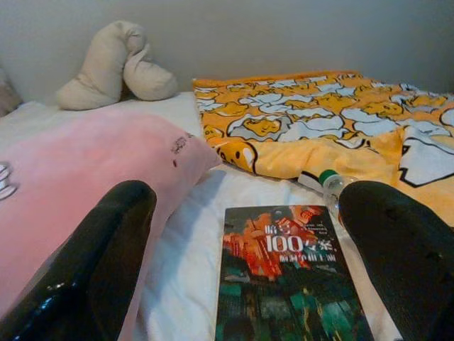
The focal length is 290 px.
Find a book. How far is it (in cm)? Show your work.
Position in the image: (290, 285)
Edge pixels: (220, 273), (349, 273)
Size in pixels = 349 − 220 = 129 px
True size ≈ 13.5 cm
Depth = focal length × true size ÷ size in pixels = 290 × 13.5 ÷ 129 = 30.3 cm
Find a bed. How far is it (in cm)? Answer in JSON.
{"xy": [184, 285], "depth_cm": 31.6}
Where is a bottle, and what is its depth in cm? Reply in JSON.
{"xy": [333, 186], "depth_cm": 40.3}
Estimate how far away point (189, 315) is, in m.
0.287
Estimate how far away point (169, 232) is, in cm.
39.1
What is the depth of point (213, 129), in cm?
74.9
